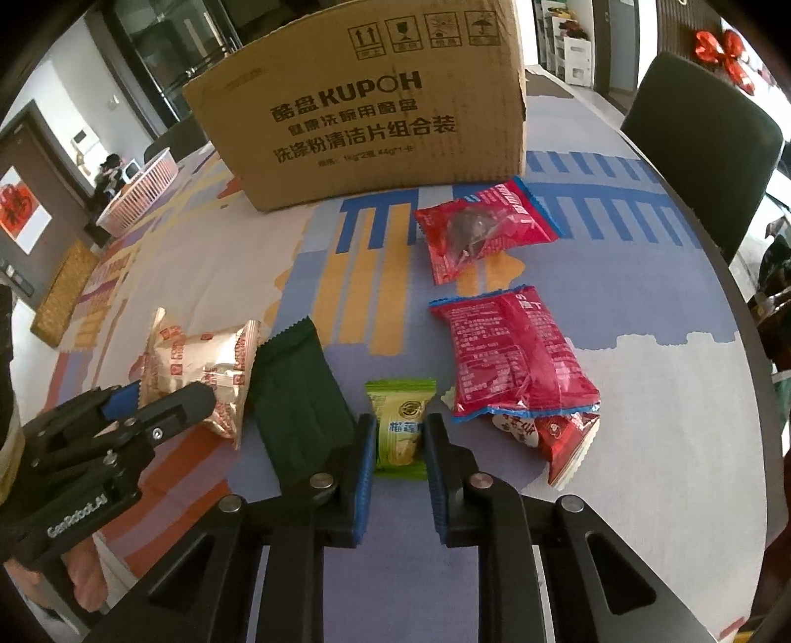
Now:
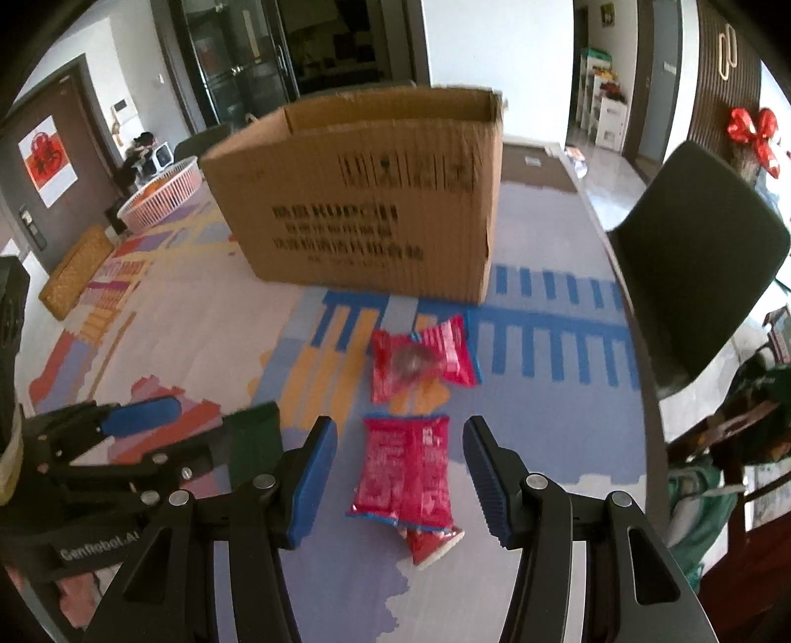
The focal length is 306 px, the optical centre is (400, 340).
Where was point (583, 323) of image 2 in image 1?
[627, 192]
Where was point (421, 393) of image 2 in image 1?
[490, 270]
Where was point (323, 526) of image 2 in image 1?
hidden
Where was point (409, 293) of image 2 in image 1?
[440, 181]
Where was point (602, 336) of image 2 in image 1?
[649, 203]
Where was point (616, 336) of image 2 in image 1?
[662, 202]
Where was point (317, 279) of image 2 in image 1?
[329, 192]
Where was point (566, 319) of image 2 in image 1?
[611, 189]
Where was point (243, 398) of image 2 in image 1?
[262, 329]
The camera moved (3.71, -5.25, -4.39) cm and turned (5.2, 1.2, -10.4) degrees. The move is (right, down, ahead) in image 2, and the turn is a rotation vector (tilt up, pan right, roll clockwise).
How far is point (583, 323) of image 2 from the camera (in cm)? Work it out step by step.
In image 1: (627, 192)
Lens distortion: too large to triangulate
Depth by eye ≈ 22.3 cm
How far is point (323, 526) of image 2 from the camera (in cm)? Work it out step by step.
In image 1: hidden, so can't triangulate
Depth by eye ≈ 16.2 cm
